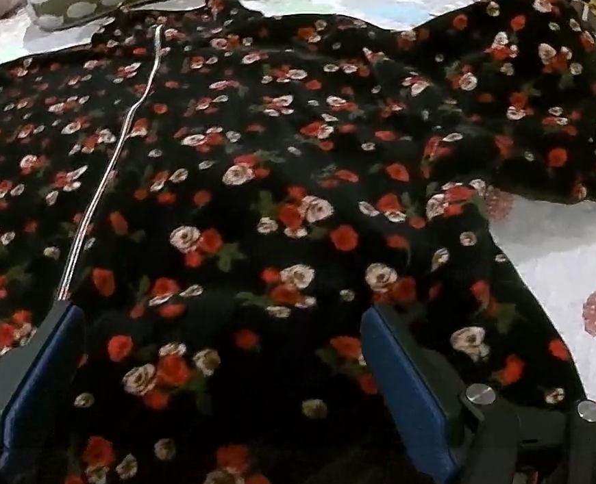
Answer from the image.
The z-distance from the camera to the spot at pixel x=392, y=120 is 291 mm.
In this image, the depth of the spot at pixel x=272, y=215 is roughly 224 mm.
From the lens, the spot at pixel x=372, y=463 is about 136 mm away.
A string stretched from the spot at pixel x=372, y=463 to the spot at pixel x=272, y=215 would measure 136 mm.
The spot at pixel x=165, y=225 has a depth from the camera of 217 mm.
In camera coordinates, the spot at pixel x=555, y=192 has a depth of 234 mm.
